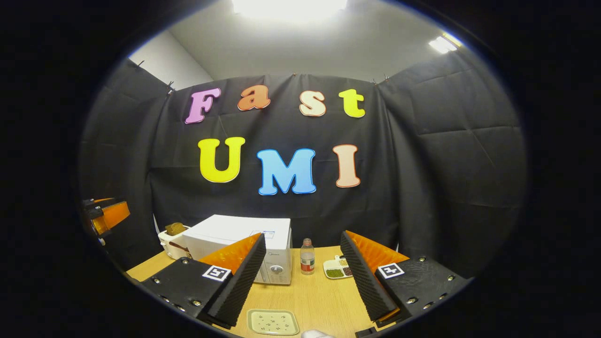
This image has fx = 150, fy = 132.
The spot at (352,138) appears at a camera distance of 91 centimetres.
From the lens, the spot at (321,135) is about 91 centimetres away.
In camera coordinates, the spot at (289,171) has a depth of 88 centimetres.
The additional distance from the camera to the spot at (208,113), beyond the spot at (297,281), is 39 centimetres.
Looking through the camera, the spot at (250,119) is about 87 centimetres away.
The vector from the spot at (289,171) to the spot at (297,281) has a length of 67 centimetres.
